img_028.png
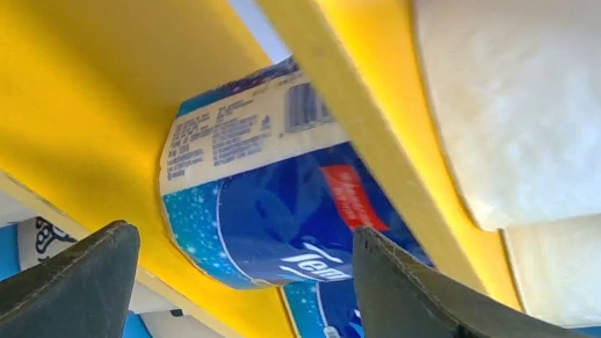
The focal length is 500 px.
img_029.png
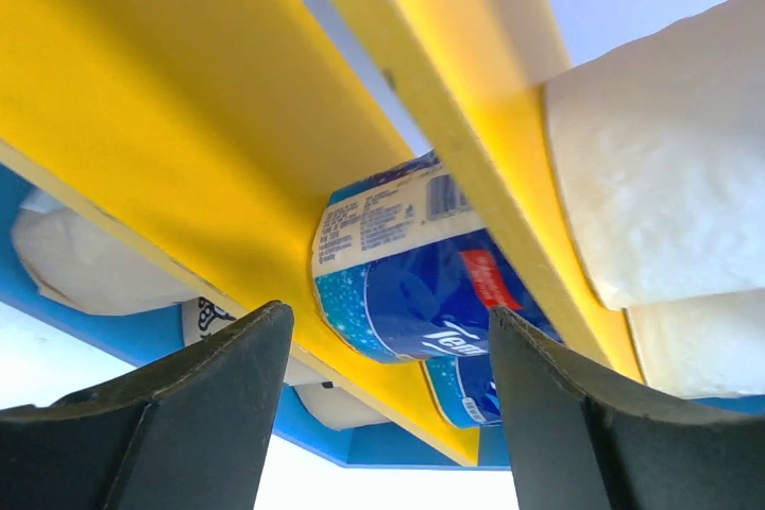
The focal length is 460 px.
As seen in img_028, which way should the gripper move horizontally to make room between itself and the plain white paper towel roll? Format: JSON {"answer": "left"}
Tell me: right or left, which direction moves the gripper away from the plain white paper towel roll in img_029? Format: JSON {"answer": "left"}
